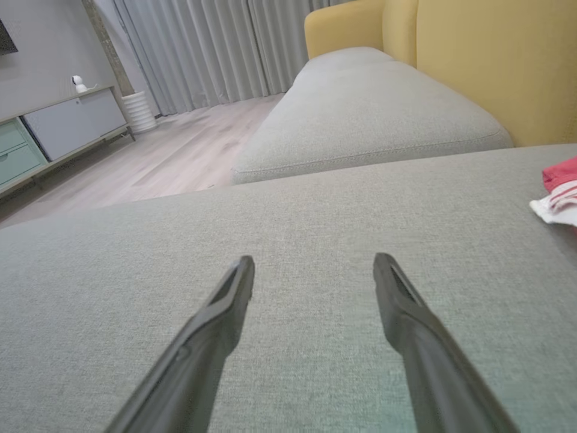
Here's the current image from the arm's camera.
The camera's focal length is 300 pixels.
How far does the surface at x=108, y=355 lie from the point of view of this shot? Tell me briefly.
The depth is 0.20 meters.
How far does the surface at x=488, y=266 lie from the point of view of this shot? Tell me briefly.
The depth is 0.19 meters.
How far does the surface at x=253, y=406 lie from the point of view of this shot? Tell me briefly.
The depth is 0.15 meters.
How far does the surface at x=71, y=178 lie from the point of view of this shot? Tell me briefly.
The depth is 2.26 meters.
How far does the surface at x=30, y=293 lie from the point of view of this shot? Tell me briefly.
The depth is 0.29 meters.
